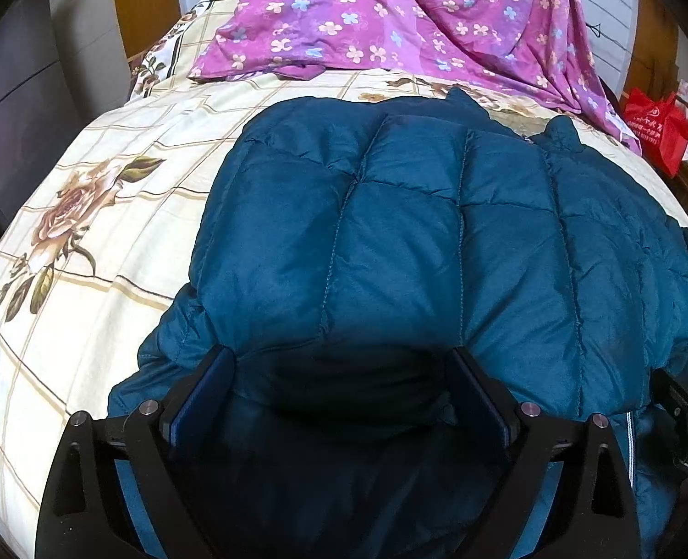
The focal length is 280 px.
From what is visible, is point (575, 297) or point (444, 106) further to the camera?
point (444, 106)

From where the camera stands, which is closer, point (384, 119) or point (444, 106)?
point (384, 119)

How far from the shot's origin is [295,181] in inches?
5.25

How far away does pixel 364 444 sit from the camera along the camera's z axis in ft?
0.30

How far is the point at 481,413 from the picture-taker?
2.99 inches

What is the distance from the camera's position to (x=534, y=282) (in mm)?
106

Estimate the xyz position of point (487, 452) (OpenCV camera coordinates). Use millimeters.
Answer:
(45, 54, 68)

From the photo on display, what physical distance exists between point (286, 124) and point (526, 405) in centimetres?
18.4

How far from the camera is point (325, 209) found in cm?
13.0

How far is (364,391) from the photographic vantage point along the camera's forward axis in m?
0.10

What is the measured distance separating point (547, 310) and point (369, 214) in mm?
93

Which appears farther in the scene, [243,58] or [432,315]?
[243,58]

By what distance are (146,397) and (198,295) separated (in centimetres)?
5.2

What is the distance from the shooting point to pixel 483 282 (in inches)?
4.39

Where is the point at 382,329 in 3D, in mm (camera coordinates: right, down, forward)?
(15, 19, 107)

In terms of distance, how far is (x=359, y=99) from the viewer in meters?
0.33

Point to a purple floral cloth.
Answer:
(388,27)

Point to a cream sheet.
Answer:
(90, 207)

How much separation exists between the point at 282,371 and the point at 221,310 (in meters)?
0.04
